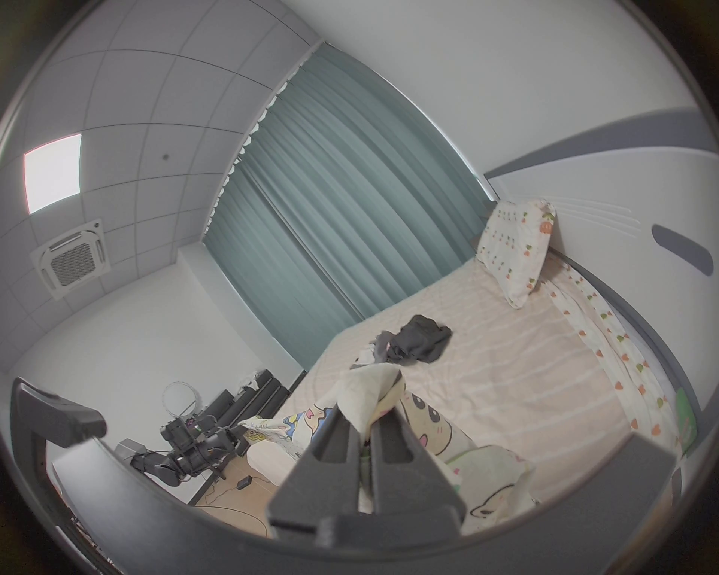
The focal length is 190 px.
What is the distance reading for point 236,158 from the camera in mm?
1913

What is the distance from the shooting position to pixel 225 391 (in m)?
2.026

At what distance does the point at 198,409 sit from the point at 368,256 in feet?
9.720

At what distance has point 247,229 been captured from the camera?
2253 millimetres

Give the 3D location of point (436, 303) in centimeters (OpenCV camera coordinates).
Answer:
(47.6, 10.2, 114.8)

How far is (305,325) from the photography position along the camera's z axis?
8.298 feet

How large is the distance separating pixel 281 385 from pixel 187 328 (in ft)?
5.499

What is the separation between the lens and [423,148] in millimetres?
1324

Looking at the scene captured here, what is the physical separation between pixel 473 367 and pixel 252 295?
9.719 feet

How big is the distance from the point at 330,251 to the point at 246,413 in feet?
7.766

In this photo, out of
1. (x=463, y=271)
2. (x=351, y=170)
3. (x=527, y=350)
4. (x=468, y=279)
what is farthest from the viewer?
(x=351, y=170)

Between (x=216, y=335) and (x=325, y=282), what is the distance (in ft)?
6.659

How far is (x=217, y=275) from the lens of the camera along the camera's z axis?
2.705m

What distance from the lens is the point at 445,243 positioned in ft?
5.133

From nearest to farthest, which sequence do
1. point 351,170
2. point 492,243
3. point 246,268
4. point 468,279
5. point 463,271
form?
1. point 492,243
2. point 468,279
3. point 463,271
4. point 351,170
5. point 246,268

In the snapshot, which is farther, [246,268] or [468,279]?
[246,268]

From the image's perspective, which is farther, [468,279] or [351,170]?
[351,170]

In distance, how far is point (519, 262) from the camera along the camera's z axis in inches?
24.12

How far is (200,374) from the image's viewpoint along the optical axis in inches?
82.94

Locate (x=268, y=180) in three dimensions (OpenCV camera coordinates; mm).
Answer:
(-1011, -1190, 1884)

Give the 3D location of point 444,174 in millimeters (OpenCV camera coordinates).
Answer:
(694, -915, 1356)

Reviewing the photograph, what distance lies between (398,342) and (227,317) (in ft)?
9.110

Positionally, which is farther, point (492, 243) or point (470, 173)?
point (470, 173)
